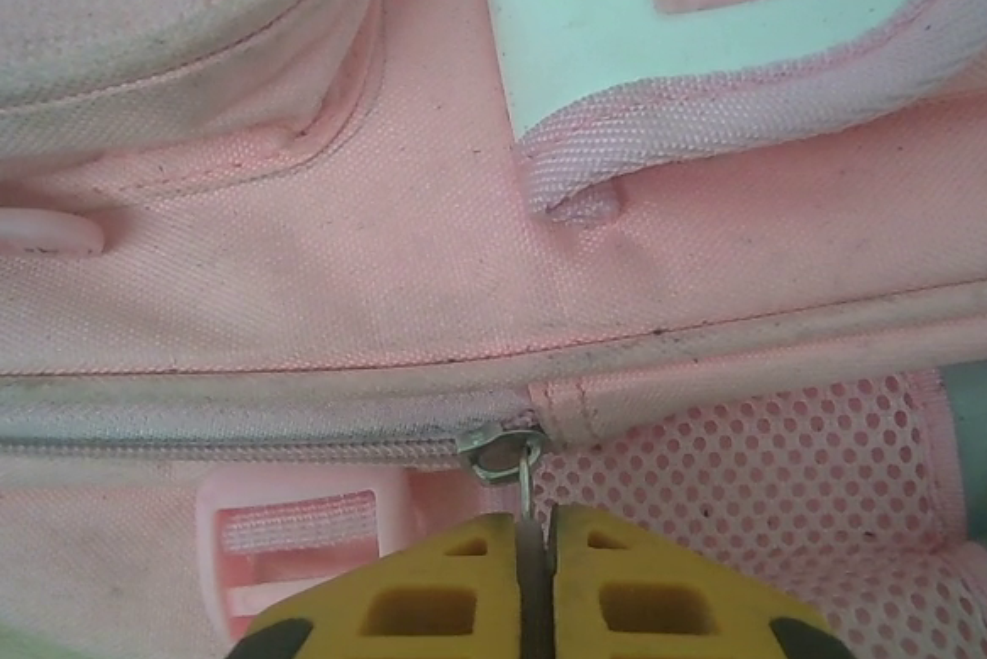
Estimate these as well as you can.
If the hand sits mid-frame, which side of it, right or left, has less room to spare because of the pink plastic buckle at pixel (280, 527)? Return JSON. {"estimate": "left"}
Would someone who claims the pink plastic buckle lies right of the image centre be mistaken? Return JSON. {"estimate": "yes"}
